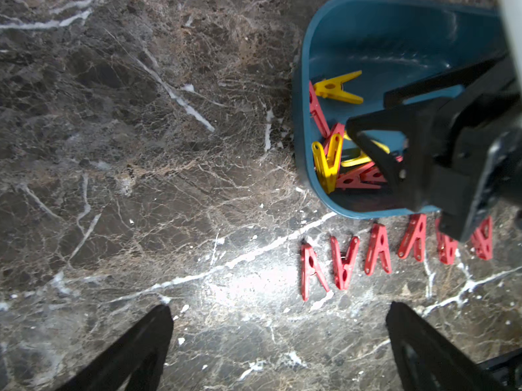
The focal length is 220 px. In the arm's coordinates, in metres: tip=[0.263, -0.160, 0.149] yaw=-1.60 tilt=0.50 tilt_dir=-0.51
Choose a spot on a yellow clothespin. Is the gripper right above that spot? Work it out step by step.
Yellow clothespin: pixel (329, 88)
Spot straight below the gripper: (244, 235)
Offset right in the image ~ 0.085 m
Offset up in the image ~ 0.139 m
Image right, in the arm's axes = (cos(yaw), sin(yaw)) = (cos(-1.60), sin(-1.60)) = (-0.029, -1.000)
Image up, in the arm's axes = (-sin(yaw), cos(yaw)) = (1.000, -0.029)
Move = offset right * image right + offset up * image up = 0.085 * (-0.029, -1.000) + 0.139 * (1.000, -0.029) = (0.137, -0.089) m
New position = tip + move = (0.263, -0.160) + (0.137, -0.089) = (0.400, -0.249) m
Length of the move = sqrt(0.137**2 + (-0.089)**2) = 0.163 m
Lined up (within 0.02 m)? 0.163 >= 0.02, so no
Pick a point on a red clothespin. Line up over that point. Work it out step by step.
Red clothespin: pixel (342, 267)
Spot straight below the gripper: (244, 235)
Offset right in the image ~ 0.105 m
Offset up in the image ~ -0.037 m
Image right, in the arm's axes = (cos(yaw), sin(yaw)) = (cos(-1.60), sin(-1.60)) = (-0.029, -1.000)
Image up, in the arm's axes = (-sin(yaw), cos(yaw)) = (1.000, -0.029)
Move = offset right * image right + offset up * image up = 0.105 * (-0.029, -1.000) + (-0.037) * (1.000, -0.029) = (-0.040, -0.104) m
New position = tip + move = (0.263, -0.160) + (-0.040, -0.104) = (0.223, -0.264) m
Length of the move = sqrt((-0.040)**2 + (-0.104)**2) = 0.111 m
Already lined up (within 0.02 m)? 0.111 >= 0.02, so no
